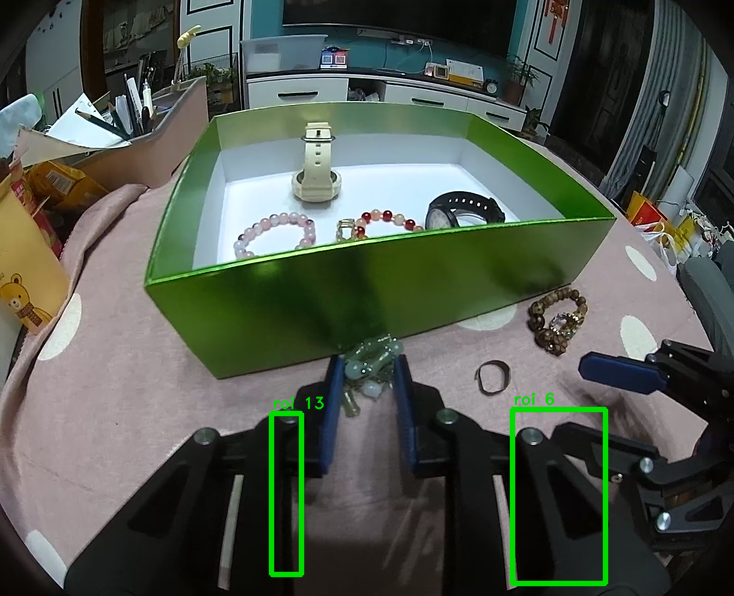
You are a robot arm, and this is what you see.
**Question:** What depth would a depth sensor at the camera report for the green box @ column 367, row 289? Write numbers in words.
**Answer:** Eleven centimetres

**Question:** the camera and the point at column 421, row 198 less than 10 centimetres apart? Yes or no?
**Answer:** No

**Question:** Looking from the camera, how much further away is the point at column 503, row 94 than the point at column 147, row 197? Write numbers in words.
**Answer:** One hundred forty-seven centimetres

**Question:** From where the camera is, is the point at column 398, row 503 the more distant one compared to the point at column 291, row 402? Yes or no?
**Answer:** No

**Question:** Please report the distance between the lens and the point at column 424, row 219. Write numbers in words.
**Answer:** Twenty-two centimetres

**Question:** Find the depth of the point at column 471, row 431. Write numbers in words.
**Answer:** Seven centimetres

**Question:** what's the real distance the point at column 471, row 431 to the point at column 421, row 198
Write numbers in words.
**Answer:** Twenty-two centimetres

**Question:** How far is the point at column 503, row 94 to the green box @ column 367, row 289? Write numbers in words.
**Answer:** Two hundred fifty-three centimetres

